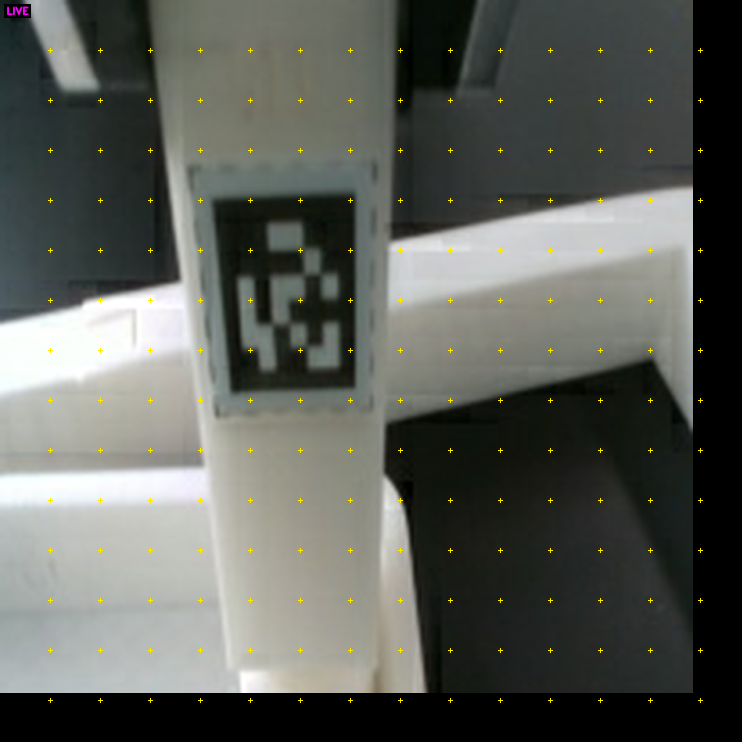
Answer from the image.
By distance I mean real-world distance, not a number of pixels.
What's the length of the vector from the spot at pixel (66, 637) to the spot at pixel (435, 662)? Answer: Roughly 10 centimetres.
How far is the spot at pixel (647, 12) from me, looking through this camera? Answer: Maybe 38 centimetres.
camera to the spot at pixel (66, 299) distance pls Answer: Its depth is about 23 centimetres.
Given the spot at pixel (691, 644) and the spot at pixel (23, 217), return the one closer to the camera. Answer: The spot at pixel (691, 644) is closest.
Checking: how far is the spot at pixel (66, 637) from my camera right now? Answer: Estimated at 16 centimetres.
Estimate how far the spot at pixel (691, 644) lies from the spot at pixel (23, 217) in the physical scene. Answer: Approximately 27 centimetres.
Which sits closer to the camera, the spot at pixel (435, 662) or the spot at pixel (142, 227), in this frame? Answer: Looks like the spot at pixel (435, 662).
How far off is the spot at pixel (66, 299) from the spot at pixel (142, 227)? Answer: ~4 centimetres
